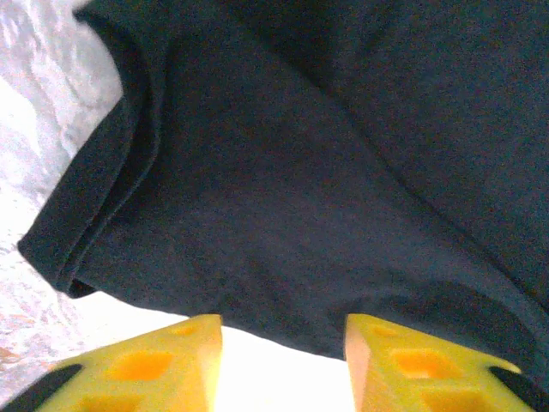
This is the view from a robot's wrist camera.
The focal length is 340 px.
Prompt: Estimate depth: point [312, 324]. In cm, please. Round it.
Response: 20 centimeters

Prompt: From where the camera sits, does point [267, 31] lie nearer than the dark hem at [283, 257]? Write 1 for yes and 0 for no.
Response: 1

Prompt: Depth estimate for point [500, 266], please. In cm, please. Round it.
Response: 25 centimeters

